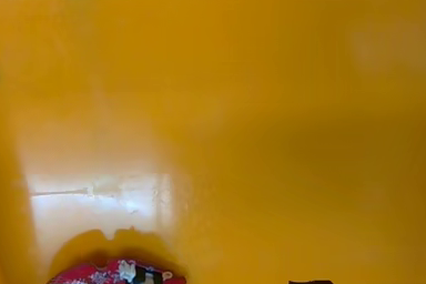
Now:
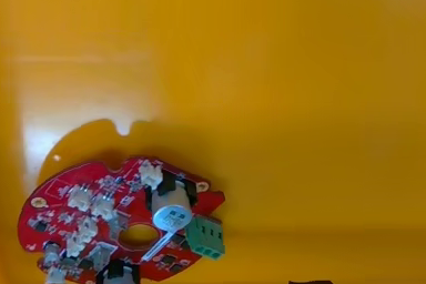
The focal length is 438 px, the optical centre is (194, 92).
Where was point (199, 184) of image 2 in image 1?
[164, 274]
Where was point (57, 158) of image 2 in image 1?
[61, 259]
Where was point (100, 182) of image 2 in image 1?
[91, 277]
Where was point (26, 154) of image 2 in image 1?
[39, 257]
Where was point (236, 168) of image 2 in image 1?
[193, 258]
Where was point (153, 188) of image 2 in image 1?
[129, 280]
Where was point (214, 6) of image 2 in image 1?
[162, 155]
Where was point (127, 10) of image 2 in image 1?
[102, 161]
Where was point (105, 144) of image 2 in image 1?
[96, 247]
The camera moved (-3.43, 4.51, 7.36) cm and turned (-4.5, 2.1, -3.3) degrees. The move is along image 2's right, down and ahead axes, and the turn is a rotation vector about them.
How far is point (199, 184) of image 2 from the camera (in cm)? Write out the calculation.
Same point in image 1: (164, 274)
Lens distortion: small
With the camera's turn undone = (164, 274) rotated by (4.5, -2.1, 3.3) degrees = (140, 233)
Parallax in x = 140 − 199 = -59 px
Pixels from centre = 140 − 194 = -54 px
Depth = (focal length × move right − pixels from centre × move ahead) / parallax = (438 × (-3.43) − (-54) × 7.36) / (-59) = (-1502.34 − (-397.44)) / (-59) = -1104.9 / (-59) = 18.7 cm
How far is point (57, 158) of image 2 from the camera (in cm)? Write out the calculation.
Same point in image 1: (61, 259)
Lens distortion: small
With the camera's turn undone = (61, 259) rotated by (4.5, -2.1, 3.3) degrees = (39, 214)
Parallax in y = 214 − 158 = 56 px
Pixels from centre = 214 − 92 = 122 px
Depth = (focal length × move down − pixels from centre × move ahead) / parallax = (438 × 4.51 − 122 × 7.36) / 56 = (1975.38 − 897.92) / 56 = 1077.46 / 56 = 19.2 cm
